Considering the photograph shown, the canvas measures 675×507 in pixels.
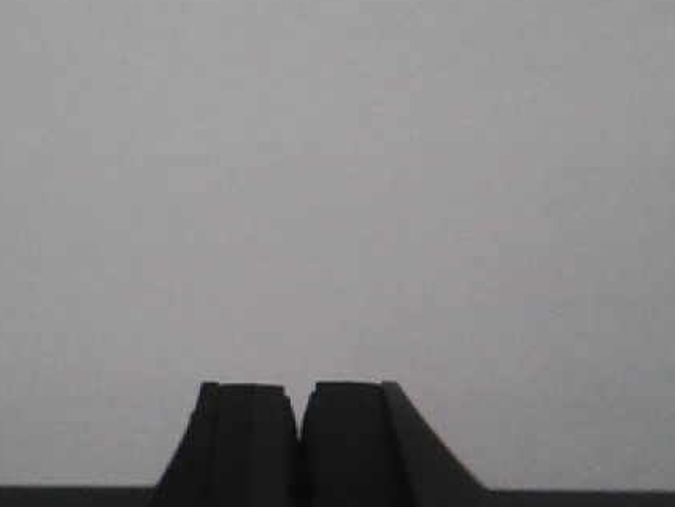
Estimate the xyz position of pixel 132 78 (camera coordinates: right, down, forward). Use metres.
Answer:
(-0.200, -0.171, 0.755)

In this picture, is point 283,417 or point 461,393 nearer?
point 283,417

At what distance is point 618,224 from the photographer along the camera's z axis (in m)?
0.821

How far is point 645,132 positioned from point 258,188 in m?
0.392

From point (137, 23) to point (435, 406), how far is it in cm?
49.7

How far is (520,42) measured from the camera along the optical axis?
77.7cm

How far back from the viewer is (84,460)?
834mm

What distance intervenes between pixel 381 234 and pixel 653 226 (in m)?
0.277

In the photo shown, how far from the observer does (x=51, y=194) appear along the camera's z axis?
77.1cm

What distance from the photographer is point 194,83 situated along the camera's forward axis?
761 millimetres

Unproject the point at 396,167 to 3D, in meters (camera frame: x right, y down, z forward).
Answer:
(0.059, -0.086, 0.792)

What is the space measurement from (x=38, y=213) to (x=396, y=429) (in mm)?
744

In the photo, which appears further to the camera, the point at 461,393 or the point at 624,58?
the point at 461,393

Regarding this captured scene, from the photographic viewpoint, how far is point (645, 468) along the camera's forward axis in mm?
881

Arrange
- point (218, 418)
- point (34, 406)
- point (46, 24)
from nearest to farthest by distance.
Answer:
point (218, 418) → point (46, 24) → point (34, 406)

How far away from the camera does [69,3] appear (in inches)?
29.00

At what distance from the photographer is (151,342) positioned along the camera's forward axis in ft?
2.661

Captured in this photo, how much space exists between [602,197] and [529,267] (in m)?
0.101

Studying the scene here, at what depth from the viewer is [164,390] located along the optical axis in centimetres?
82.3

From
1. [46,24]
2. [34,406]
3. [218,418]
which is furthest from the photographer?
[34,406]

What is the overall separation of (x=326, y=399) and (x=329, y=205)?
692 millimetres

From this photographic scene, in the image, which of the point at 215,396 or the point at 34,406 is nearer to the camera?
the point at 215,396

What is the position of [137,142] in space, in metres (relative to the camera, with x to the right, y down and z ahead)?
(-0.198, -0.110, 0.768)
